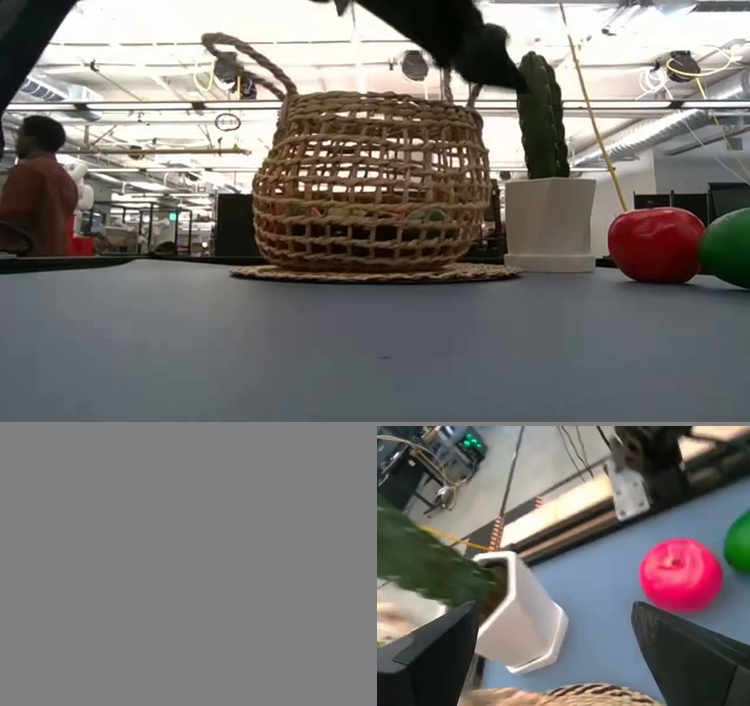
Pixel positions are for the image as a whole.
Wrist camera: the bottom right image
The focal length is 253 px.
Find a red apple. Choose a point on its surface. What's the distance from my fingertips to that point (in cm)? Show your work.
Where the fingertips would meet: at (560, 612), depth ~ 11.0 cm
Red apple: at (680, 573), depth ~ 24.7 cm
Forward = object depth - fingertip depth = 24.7 - 11.0 = 13.7 cm
Right of the fingertips ~ 13.2 cm
Down from the fingertips ~ -1.4 cm
Total distance = sqrt(forward**2 + right**2 + down**2) = sqrt(13.7**2 + 13.2**2 + (-1.4)**2) = 19.1 cm
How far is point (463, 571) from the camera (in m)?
0.265
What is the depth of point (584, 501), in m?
0.466
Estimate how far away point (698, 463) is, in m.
0.353
